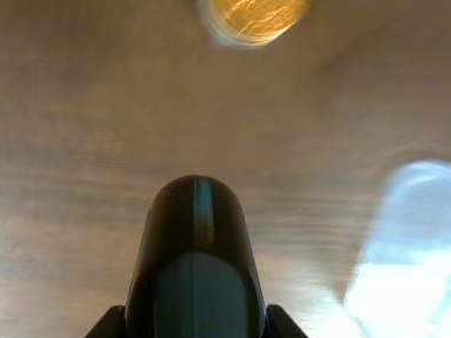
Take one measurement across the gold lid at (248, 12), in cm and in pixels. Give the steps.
Physical size ≈ 3.5 cm
Edges: (213, 12), (303, 12)
Size in the image = 303 - 213 = 90 px
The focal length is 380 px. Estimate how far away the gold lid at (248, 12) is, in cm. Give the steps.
Distance from the camera = focal length · physical size / size in the image = 380 · 3.5 / 90 = 14.8 cm
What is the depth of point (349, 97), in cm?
20.8
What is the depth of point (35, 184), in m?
0.221
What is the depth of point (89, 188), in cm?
22.2
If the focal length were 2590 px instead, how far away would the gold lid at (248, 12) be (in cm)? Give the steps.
Distance from the camera = focal length · physical size / size in the image = 2590 · 3.5 / 90 = 100.7 cm
